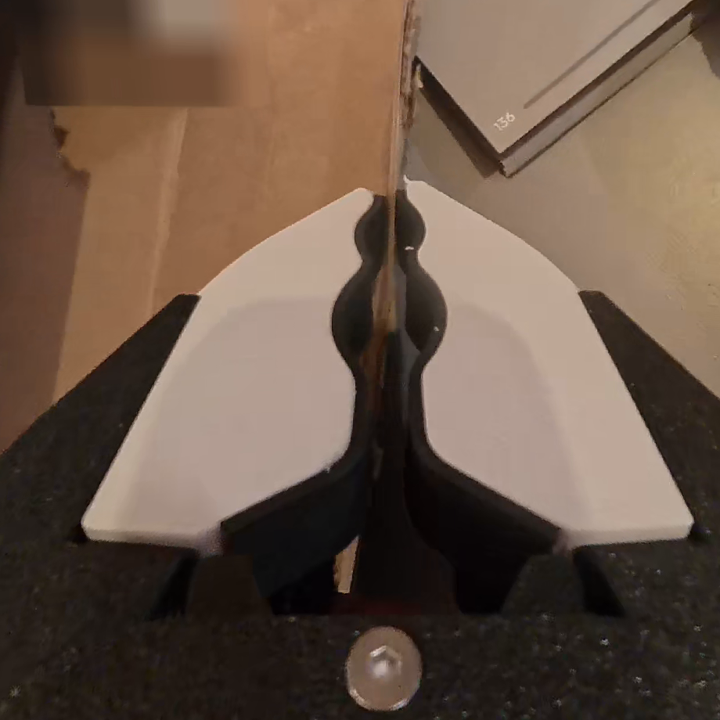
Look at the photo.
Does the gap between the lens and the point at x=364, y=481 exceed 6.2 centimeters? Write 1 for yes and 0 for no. 1
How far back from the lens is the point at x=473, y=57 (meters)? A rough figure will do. It's roughly 0.15 meters from the lens.
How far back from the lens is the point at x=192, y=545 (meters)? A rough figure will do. The camera is 0.07 meters from the point at x=192, y=545.
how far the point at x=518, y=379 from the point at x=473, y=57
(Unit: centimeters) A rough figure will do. Roughly 10 centimeters in a straight line.
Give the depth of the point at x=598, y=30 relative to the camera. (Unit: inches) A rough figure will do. The point at x=598, y=30 sits about 5 inches away.
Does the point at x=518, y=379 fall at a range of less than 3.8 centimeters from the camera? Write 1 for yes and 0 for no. 0
